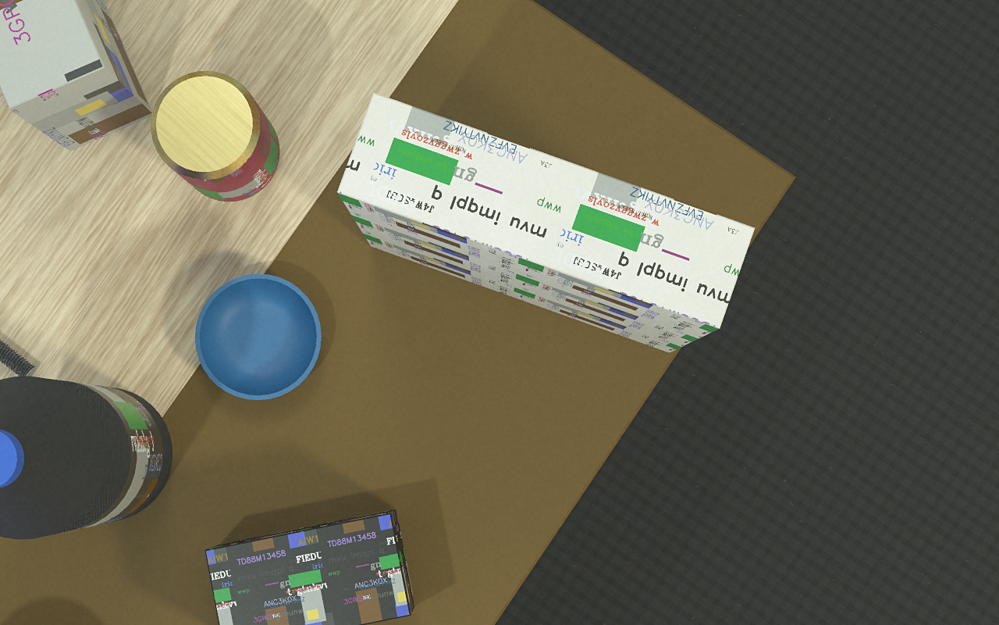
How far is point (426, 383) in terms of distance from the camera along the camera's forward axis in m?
1.325

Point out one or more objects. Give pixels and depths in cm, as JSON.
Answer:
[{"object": "box", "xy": [541, 227], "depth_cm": 103.6}, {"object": "can", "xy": [215, 136], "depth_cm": 121.1}]

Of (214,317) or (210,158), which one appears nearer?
(210,158)

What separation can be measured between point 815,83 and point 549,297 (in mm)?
850

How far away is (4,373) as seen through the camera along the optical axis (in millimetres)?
1323

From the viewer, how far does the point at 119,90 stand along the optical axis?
1229mm

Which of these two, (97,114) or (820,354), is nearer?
(97,114)

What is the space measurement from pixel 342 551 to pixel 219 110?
0.280 metres

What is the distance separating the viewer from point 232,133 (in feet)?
3.973

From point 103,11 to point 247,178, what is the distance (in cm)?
15.2

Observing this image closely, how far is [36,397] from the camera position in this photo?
3.515 feet

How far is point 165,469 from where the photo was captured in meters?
1.299

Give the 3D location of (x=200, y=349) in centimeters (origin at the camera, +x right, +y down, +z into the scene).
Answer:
(-19.2, 2.4, 130.1)

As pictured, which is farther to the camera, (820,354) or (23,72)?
(820,354)

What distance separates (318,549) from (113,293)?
227 mm

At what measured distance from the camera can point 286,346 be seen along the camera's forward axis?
132.1 cm

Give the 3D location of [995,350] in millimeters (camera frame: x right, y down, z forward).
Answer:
(486, 37, 1980)

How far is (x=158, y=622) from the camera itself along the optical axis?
1315mm
